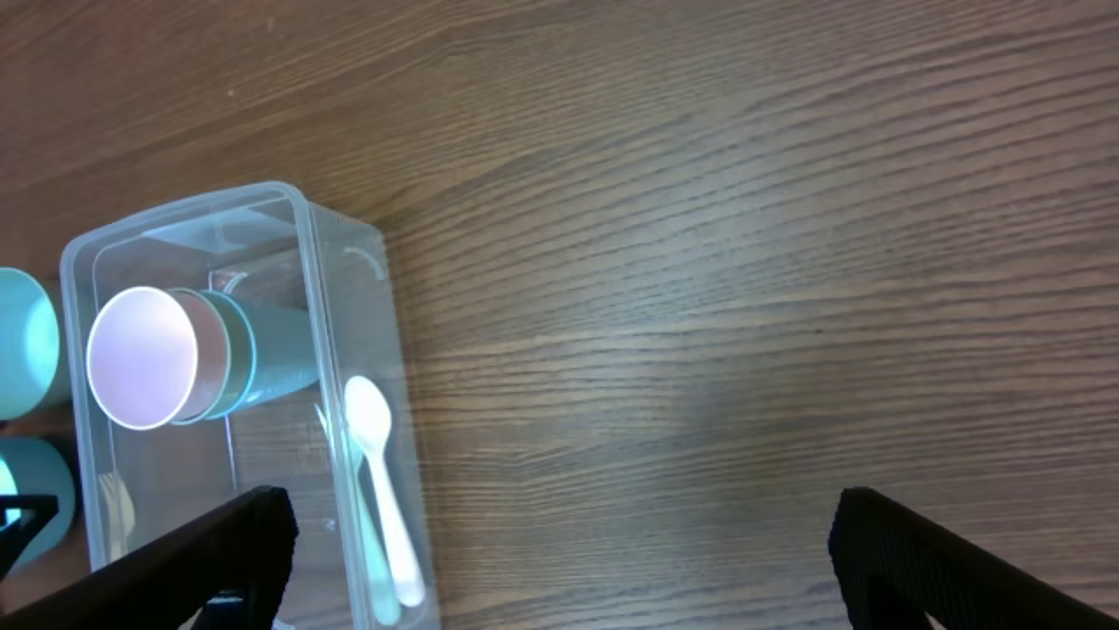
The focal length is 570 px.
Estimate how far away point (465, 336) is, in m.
0.382
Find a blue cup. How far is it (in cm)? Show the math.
Pixel: (32, 359)
Edges: (34, 280), (34, 410)
Apparent size = 410 - 280 = 130 px
Physical size ≈ 10.6 cm
Depth = focal length * physical size / apparent size = 570 * 10.6 / 130 = 46.5 cm
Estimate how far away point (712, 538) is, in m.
0.336
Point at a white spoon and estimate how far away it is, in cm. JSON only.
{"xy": [368, 405], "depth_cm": 40.3}
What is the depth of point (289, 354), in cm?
36.2
